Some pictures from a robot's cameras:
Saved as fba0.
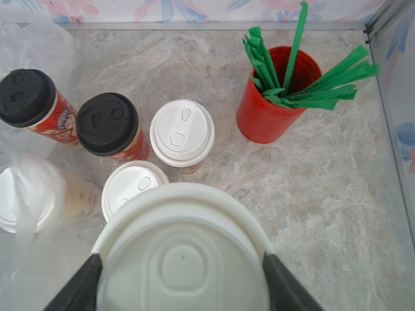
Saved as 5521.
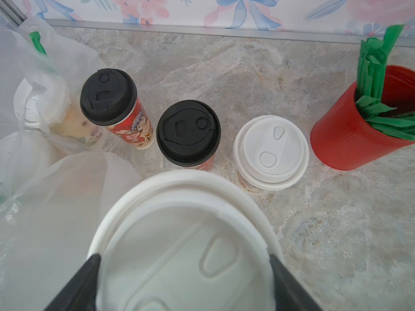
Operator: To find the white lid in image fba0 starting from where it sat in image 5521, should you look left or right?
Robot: Left.
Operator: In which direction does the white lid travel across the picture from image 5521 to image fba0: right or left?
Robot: Left.
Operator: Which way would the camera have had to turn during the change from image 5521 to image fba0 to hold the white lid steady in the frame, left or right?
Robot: Left.
